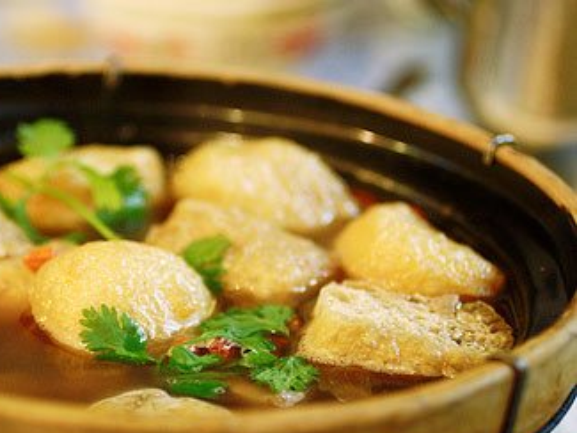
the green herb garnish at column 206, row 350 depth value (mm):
381
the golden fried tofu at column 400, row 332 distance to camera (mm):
379
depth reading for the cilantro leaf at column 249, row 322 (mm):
390
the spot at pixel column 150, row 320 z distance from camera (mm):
387
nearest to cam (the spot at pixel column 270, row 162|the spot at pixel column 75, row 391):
spot at pixel column 75, row 391
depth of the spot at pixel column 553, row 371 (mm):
327
